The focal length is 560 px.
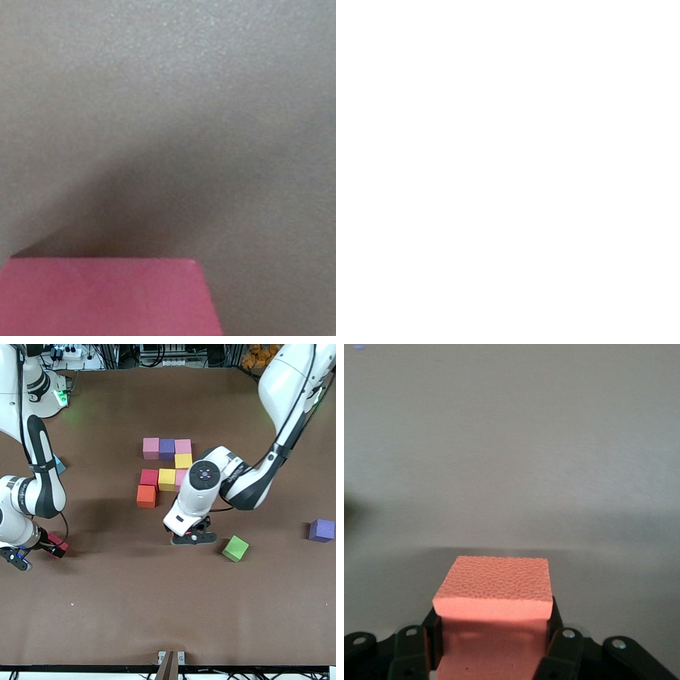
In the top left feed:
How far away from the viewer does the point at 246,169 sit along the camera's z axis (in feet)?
0.562

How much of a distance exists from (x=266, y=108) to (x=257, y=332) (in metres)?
0.072

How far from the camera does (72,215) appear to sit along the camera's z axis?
171 mm

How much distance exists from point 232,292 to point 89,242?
4.8cm

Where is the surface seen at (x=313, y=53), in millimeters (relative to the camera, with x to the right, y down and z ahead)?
(43, -34, 166)

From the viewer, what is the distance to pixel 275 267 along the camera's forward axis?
17.7 centimetres

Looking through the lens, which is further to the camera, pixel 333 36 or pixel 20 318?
pixel 333 36

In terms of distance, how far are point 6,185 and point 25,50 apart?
0.136 ft

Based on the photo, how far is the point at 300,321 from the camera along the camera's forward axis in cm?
18.0

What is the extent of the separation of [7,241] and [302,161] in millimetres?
95

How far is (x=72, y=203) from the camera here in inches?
6.71

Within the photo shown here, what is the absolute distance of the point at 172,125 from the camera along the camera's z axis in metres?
0.168

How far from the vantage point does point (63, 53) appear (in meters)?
0.163

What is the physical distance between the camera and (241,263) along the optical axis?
176 millimetres

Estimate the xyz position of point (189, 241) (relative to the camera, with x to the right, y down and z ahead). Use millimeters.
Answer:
(6, 23, 174)

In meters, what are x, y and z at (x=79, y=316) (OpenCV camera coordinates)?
(-0.022, 0.036, 0.133)

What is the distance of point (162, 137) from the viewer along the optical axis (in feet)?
0.552

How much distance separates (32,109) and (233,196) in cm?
6.7

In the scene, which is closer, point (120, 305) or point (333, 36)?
point (120, 305)

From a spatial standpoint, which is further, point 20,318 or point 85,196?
point 85,196

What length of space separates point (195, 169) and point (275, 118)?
0.029 metres
